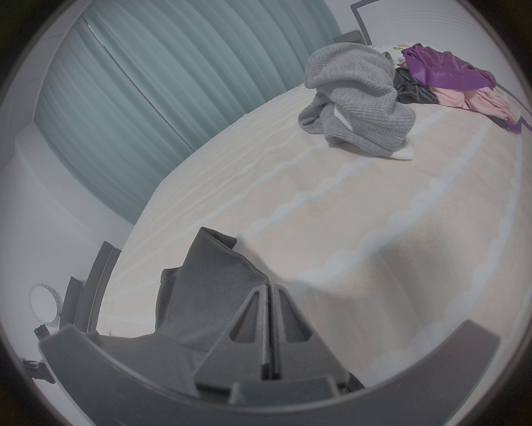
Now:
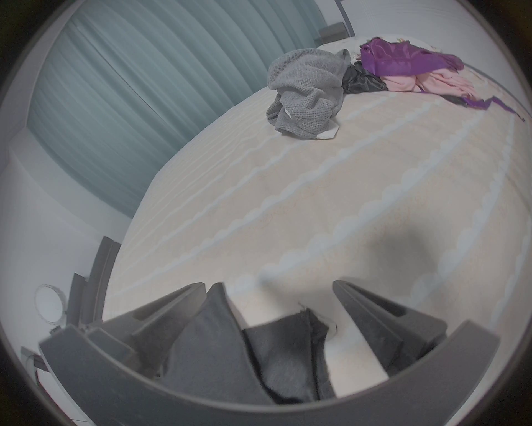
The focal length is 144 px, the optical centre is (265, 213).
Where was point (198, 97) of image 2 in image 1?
[209, 105]
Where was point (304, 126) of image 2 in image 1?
[377, 137]
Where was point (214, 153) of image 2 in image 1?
[228, 164]
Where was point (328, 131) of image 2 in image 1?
[405, 149]
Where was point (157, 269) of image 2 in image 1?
[152, 318]
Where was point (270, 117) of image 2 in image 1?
[304, 123]
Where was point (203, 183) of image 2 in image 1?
[214, 204]
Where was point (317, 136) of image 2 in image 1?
[393, 154]
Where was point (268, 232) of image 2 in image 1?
[348, 321]
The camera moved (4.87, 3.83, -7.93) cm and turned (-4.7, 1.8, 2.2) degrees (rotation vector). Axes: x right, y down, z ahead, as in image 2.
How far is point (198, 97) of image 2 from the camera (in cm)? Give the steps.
Match in image 1: (209, 105)
Lens distortion: too large to triangulate
Depth by eye ≈ 96.5 cm
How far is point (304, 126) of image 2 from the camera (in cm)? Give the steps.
Match in image 1: (377, 137)
Lens distortion: too large to triangulate
Depth by eye ≈ 18.7 cm
